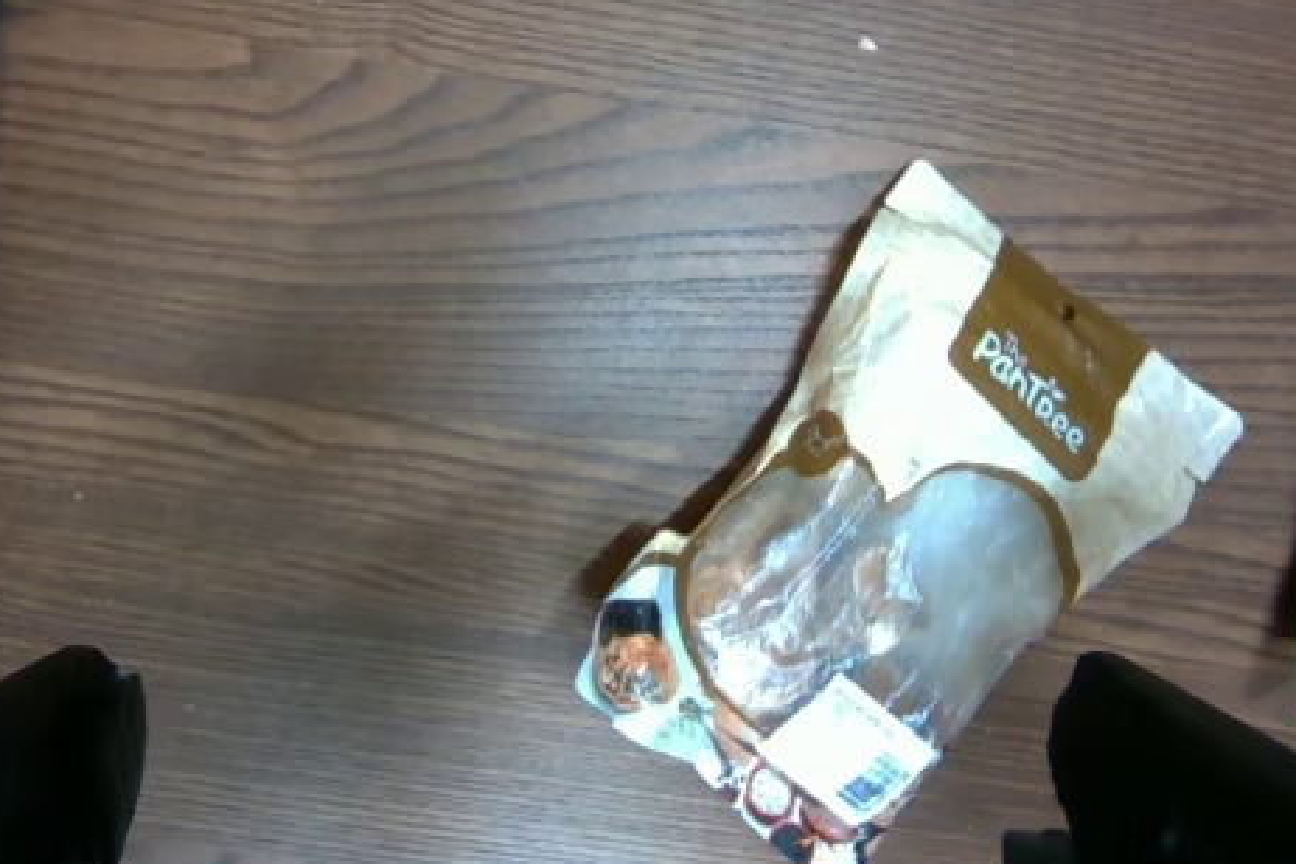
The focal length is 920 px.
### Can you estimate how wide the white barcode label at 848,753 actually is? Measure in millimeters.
45 millimeters

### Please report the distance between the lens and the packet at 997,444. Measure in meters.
0.309 meters

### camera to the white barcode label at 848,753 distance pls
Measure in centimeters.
30.6 centimeters

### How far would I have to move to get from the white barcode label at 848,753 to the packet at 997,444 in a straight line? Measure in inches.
4.6 inches

